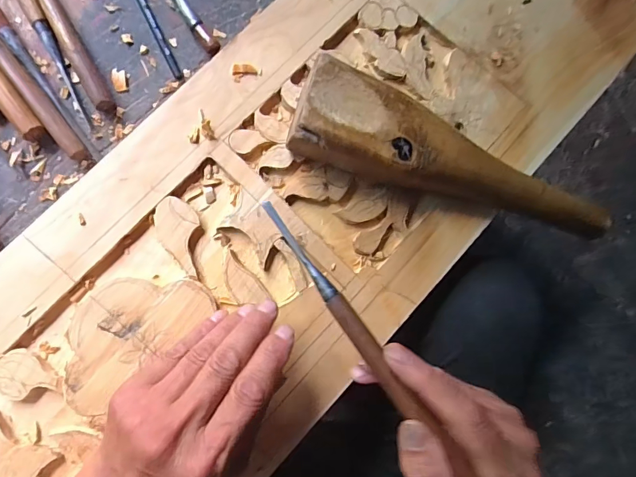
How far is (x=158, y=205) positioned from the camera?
0.300 m

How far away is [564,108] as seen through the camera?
1.260ft

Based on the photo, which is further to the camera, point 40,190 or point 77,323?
point 40,190

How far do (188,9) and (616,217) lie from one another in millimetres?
1341

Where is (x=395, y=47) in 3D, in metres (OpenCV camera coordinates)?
(0.064, -0.160, 0.361)

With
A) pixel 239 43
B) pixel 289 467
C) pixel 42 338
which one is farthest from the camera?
pixel 289 467

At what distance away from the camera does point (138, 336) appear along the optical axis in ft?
0.945

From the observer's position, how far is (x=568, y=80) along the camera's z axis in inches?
15.30

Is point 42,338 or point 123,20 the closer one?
point 42,338

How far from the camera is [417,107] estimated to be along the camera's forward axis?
1.012 ft

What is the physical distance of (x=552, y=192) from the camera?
1.131 ft

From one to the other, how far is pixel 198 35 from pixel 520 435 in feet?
1.260

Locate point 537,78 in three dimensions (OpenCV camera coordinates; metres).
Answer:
(0.189, -0.138, 0.382)

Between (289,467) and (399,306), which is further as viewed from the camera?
(289,467)

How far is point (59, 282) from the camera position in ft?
0.911

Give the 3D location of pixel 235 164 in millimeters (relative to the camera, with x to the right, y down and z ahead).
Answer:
(-64, -57, 315)

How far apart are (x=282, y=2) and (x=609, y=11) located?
11.82 inches

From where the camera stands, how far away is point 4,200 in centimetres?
32.2

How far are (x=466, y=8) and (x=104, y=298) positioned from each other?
1.245ft

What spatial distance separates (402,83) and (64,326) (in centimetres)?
32.9

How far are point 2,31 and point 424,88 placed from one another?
1.138ft

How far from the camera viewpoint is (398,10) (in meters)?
0.359

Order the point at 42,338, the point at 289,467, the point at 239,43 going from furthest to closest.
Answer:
the point at 289,467
the point at 239,43
the point at 42,338
